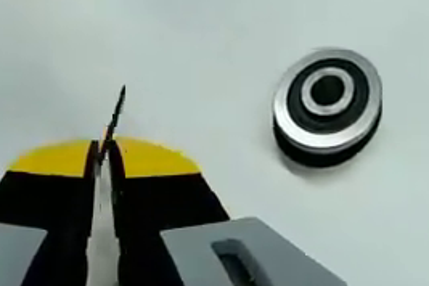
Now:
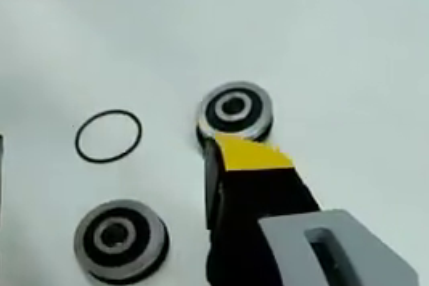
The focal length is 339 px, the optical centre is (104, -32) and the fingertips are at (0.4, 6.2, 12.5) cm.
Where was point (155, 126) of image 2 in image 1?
[210, 124]
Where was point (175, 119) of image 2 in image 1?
[239, 112]
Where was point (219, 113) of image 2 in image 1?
[307, 102]
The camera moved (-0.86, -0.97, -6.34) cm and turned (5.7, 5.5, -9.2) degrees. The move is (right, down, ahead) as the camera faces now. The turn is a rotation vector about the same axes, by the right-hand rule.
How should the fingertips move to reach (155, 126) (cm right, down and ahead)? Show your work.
In image 1: (210, 124)
Lens distortion: large, but it has little effect on this depth
With the camera's turn undone = (210, 124) rotated by (-5.7, -5.5, 9.2) degrees = (150, 176)
Shift in y = 176 - 126 = 50 px
Pixels from centre = 176 - (-32) = 208 px
Depth = (focal length * move down - pixels from centre * move ahead) / shift = (339 * (-0.97) - 208 * (-6.34)) / 50 = (-328.83 - (-1318.72)) / 50 = 989.89 / 50 = 19.8 cm
Right of the camera ~ 3.2 cm
Down from the camera ~ 10.0 cm
From the fingertips = (right, down, depth) - fingertips = (3.2, 10.0, 19.8) - (0.4, 6.2, 12.5) = (2.8, 3.8, 7.3) cm
Would the fingertips close on that exact spot? no
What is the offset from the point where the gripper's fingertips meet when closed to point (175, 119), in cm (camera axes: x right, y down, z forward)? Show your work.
In image 1: (239, 112)
Lens distortion: large, but it has little effect on this depth
With the camera's turn undone = (239, 112) rotated by (-5.7, -5.5, 9.2) degrees = (181, 166)
Shift in y = 166 - 119 = 47 px
Pixels from centre = 166 - (-32) = 198 px
Depth = (focal length * move down - pixels from centre * move ahead) / shift = (339 * (-0.97) - 198 * (-6.34)) / 47 = (-328.83 - (-1255.32)) / 47 = 926.49 / 47 = 19.7 cm
Right of the camera ~ 4.6 cm
Down from the camera ~ 9.6 cm
From the fingertips = (right, down, depth) - fingertips = (4.6, 9.6, 19.7) - (0.4, 6.2, 12.5) = (4.2, 3.4, 7.2) cm
Would the fingertips close on that exact spot? no
